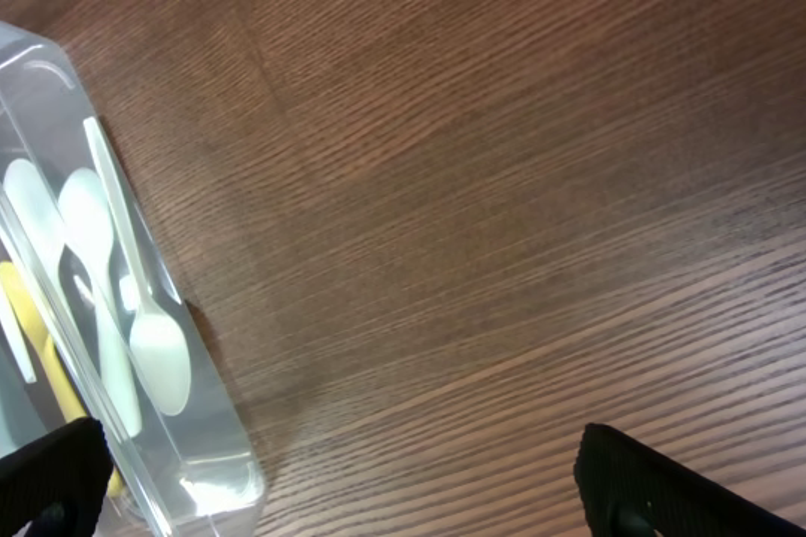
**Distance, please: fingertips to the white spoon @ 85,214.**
around 23.7 centimeters

